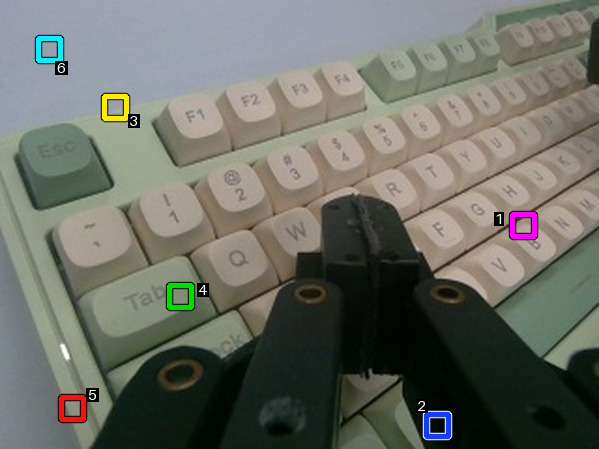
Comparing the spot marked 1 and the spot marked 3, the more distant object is the spot marked 3.
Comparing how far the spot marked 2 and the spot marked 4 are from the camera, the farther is the spot marked 4.
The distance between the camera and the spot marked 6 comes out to 18.1 cm.
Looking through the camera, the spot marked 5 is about 8.7 cm away.
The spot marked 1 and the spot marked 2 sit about 9.7 cm from each other.
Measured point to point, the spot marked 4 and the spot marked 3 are 11.0 cm apart.
